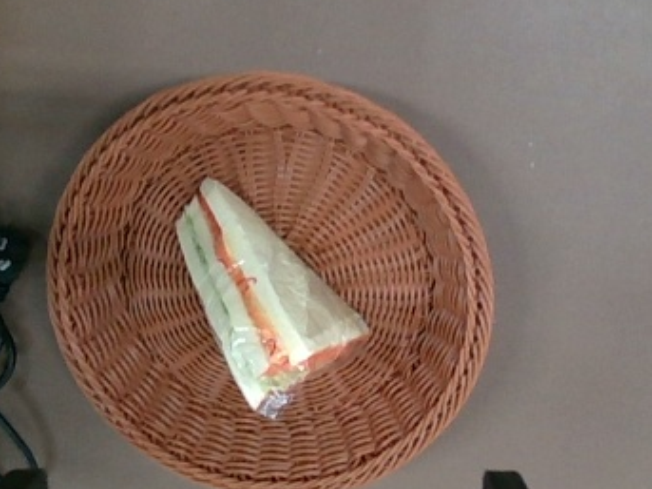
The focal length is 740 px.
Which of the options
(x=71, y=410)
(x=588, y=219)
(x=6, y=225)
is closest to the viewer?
(x=588, y=219)

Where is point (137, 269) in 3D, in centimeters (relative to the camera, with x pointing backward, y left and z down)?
(-53.0, 13.5, 1.8)

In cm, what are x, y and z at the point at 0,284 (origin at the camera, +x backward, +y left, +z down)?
(-54.1, 23.9, 2.9)

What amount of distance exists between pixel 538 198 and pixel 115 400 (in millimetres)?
327

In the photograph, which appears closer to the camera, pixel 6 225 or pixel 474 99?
pixel 474 99

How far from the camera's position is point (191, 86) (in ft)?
1.462

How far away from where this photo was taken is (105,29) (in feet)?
1.628

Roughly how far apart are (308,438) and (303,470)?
2.4 cm

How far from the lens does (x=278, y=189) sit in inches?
19.67

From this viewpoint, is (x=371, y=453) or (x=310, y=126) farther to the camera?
(x=371, y=453)

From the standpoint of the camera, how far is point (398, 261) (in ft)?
1.663

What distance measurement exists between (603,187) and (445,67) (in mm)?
134

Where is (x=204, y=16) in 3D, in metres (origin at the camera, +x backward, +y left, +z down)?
(-0.488, 0.081, -0.151)

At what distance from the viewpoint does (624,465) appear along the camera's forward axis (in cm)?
55.3

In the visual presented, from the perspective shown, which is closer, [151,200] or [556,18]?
[556,18]

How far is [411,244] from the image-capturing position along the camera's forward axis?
19.83 inches

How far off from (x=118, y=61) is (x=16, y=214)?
0.457 ft

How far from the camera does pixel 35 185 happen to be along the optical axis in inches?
20.97

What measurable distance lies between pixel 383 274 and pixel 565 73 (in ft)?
0.587

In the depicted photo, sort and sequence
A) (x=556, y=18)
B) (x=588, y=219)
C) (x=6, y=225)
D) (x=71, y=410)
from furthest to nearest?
(x=71, y=410) → (x=6, y=225) → (x=588, y=219) → (x=556, y=18)

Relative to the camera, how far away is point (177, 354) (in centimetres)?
54.6

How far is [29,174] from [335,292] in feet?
0.776

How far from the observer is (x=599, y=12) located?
465 mm
